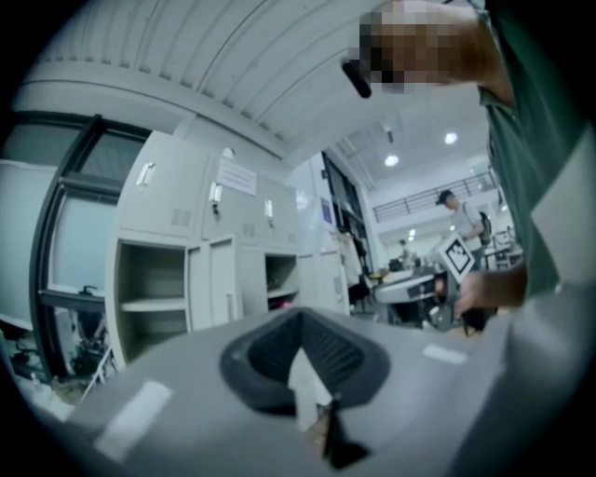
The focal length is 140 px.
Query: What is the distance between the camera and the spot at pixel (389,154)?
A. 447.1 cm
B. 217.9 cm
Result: A
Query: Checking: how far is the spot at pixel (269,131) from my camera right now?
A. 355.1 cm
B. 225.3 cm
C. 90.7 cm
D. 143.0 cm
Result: D
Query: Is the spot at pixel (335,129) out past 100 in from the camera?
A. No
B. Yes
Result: A
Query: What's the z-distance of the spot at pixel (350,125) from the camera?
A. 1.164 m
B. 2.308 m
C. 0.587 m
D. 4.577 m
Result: A
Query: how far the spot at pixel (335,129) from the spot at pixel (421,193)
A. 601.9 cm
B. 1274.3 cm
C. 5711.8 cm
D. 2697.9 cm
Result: A
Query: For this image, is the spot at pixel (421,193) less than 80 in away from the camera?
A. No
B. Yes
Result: A
